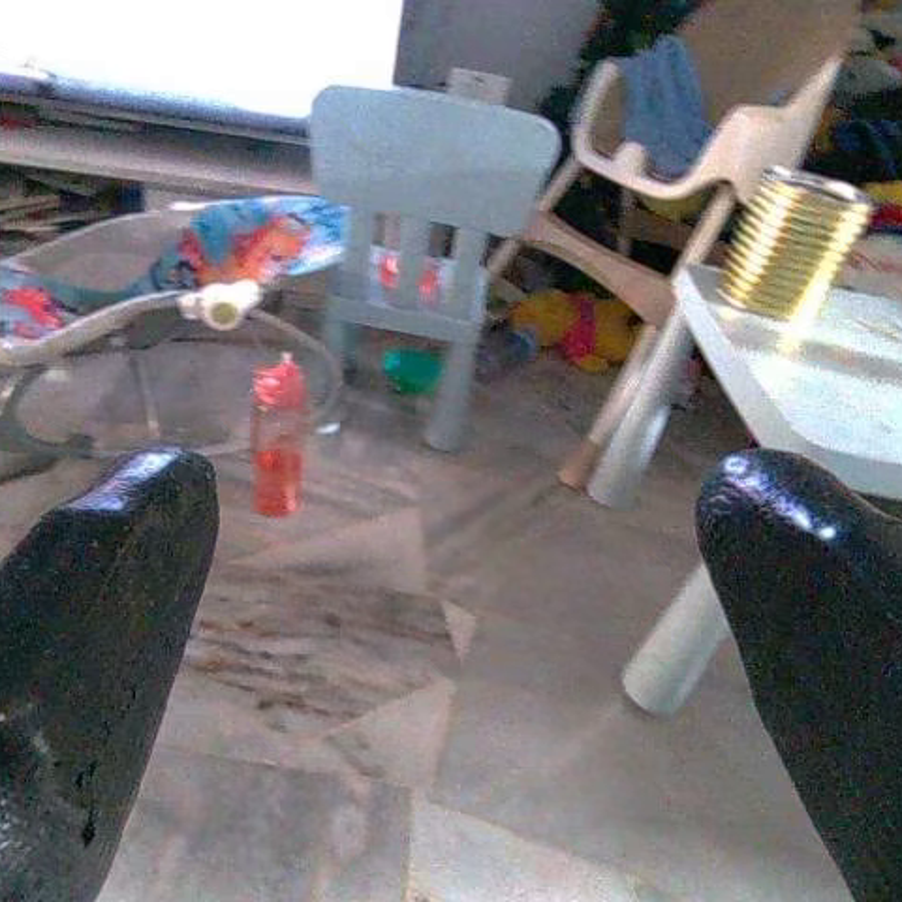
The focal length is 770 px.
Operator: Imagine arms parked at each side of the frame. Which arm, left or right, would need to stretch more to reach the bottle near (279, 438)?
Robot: right
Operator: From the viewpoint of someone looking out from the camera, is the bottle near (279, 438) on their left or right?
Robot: left
